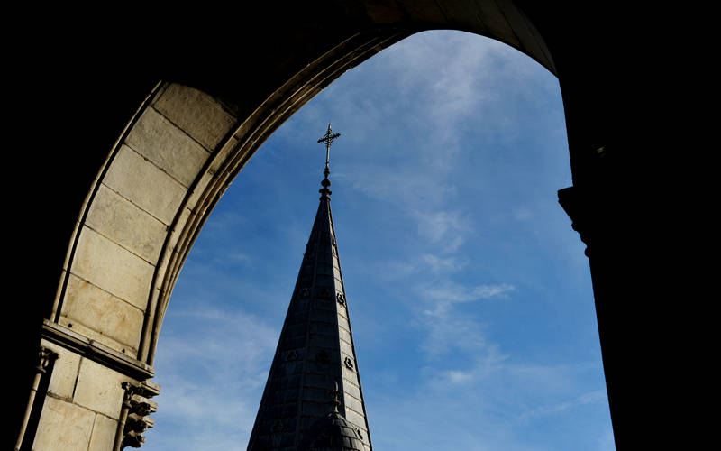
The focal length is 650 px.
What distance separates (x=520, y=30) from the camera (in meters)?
4.97

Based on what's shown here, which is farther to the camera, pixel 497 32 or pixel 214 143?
pixel 214 143

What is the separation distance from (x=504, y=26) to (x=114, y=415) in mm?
4940

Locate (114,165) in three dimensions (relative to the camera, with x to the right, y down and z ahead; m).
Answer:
(-2.49, -0.61, 6.59)

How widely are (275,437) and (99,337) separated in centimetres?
2463

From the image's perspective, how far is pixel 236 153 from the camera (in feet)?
24.7

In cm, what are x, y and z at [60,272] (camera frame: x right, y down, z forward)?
(-279, 44, 607)

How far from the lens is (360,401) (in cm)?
3133

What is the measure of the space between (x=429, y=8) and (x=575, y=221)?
11.6 feet

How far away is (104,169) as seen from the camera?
6508mm

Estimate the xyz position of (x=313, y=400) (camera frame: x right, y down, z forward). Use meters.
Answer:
(-2.19, 8.06, 30.14)

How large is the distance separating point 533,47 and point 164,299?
4.51 m

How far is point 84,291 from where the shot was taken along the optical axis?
625 cm

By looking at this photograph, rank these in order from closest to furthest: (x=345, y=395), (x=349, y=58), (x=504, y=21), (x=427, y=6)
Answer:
(x=504, y=21) < (x=427, y=6) < (x=349, y=58) < (x=345, y=395)

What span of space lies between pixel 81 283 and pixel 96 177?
1058 millimetres

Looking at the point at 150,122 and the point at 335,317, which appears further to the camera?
the point at 335,317

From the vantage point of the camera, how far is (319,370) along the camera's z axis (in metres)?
31.3

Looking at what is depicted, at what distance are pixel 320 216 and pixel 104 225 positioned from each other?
3289 centimetres

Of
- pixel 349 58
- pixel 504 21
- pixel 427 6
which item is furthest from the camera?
pixel 349 58

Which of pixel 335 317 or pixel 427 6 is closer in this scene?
pixel 427 6

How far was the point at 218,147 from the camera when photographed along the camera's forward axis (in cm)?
736

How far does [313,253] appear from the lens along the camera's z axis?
3722cm

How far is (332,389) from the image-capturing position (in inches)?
1186
